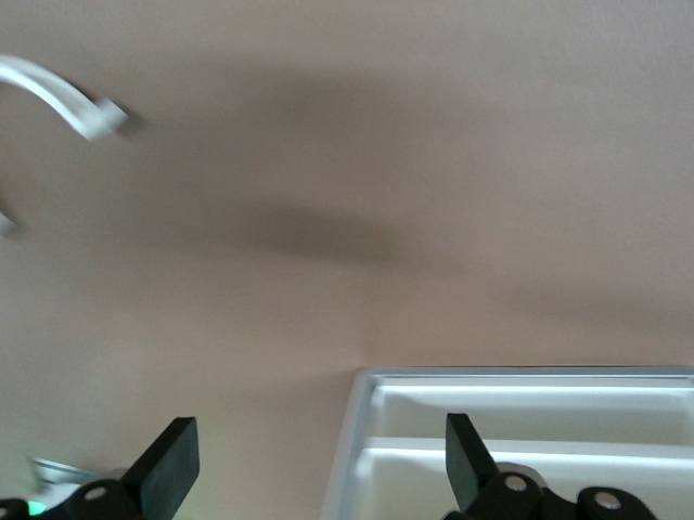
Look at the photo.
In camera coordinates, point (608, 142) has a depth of 27 centimetres.
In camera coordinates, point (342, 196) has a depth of 32 centimetres.
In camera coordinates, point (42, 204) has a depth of 37 centimetres.
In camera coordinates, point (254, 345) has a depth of 40 centimetres.
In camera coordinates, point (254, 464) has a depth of 49 centimetres.
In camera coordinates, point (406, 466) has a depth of 31 centimetres.
